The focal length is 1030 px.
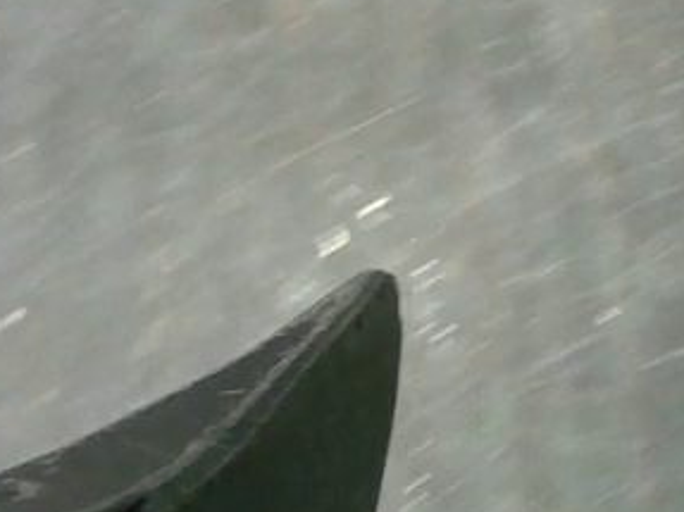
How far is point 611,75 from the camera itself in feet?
1.387

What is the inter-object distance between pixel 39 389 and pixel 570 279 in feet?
0.951

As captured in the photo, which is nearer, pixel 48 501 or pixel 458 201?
pixel 48 501

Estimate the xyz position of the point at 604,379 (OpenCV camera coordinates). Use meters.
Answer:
(0.101, 0.049, 0.393)

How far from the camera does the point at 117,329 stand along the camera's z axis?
553 millimetres

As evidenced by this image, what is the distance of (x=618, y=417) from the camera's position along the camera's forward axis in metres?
0.385

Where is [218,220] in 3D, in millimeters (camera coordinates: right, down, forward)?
(-56, -18, 534)

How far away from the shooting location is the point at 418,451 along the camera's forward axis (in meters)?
0.435

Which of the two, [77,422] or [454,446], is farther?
[77,422]

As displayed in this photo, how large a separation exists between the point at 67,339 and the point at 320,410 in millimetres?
472

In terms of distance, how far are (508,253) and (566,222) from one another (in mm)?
28

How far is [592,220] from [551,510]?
115 mm

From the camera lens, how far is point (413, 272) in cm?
45.8

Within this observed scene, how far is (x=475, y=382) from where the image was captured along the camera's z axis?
1.398 ft

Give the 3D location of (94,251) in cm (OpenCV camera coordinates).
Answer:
(-12.1, -0.4, 57.8)

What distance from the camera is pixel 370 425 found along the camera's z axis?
0.451 feet

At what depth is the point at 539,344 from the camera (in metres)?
0.413

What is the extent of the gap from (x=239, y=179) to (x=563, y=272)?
7.33 inches

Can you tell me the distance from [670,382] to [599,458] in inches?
1.57

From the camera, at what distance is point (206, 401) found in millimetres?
107

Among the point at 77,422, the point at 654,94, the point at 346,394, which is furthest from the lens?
the point at 77,422

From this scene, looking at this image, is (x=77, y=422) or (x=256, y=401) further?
(x=77, y=422)

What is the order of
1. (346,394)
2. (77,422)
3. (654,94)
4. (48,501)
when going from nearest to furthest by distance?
1. (48,501)
2. (346,394)
3. (654,94)
4. (77,422)
